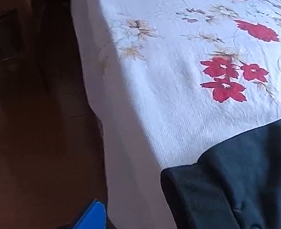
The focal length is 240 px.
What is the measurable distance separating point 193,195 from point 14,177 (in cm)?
77.0

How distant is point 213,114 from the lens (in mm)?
258

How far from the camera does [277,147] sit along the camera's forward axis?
0.20 metres

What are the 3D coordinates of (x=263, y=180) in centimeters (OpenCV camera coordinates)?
(10.1, 5.5, 17.6)

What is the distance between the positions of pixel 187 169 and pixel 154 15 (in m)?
0.33

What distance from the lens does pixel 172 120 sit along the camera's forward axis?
0.811ft

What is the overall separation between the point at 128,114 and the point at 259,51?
10.59 inches

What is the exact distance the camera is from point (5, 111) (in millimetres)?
911

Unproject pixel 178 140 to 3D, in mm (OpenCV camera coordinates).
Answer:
(37, 25, 231)

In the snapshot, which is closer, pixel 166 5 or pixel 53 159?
pixel 166 5

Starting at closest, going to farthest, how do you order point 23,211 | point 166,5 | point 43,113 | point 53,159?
point 166,5 < point 23,211 < point 53,159 < point 43,113

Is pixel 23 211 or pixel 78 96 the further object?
pixel 78 96

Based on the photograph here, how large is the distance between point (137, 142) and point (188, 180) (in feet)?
0.28

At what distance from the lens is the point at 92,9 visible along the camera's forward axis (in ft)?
1.46

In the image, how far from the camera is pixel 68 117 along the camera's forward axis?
0.92 metres

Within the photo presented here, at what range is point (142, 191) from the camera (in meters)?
0.22

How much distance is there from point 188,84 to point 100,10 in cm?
24.2

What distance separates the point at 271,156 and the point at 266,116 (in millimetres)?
86

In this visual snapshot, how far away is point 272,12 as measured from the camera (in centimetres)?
54.6

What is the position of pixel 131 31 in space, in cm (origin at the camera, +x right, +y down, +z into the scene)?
(-1.8, -12.7, 35.9)

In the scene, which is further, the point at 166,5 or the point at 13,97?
the point at 13,97

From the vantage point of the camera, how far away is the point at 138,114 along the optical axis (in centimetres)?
25.0

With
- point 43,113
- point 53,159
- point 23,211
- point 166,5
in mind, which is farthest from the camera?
point 43,113
